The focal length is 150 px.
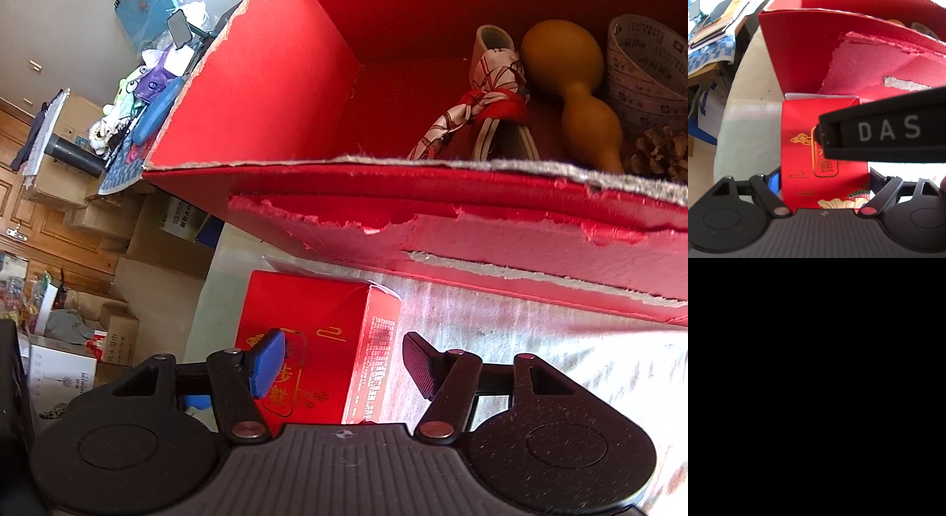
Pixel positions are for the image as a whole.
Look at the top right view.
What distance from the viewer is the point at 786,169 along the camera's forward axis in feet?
0.386

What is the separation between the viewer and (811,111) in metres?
0.132

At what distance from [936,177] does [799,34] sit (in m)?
0.239

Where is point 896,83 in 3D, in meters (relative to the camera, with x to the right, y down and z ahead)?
(0.080, -0.046, 0.129)

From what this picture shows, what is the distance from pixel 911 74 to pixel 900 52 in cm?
3.5

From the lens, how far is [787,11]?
0.226ft

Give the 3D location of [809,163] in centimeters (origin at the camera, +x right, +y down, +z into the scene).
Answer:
(-0.6, 2.8, 11.8)

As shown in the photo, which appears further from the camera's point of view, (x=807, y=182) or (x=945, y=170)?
(x=945, y=170)

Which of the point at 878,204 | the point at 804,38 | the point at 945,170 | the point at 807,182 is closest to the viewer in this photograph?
the point at 878,204

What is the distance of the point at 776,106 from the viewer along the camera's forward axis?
0.614 ft

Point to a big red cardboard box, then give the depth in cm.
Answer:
[801, 50], 10.1 cm

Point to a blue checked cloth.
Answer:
(696, 53)

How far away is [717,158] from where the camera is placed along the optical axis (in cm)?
16.7

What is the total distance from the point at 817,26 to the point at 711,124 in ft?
2.742

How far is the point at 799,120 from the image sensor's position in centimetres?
12.9

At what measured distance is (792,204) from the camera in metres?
0.110

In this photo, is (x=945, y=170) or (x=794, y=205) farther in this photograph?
(x=945, y=170)

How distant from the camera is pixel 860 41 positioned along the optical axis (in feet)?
0.279

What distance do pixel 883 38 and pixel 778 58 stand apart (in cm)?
8.3
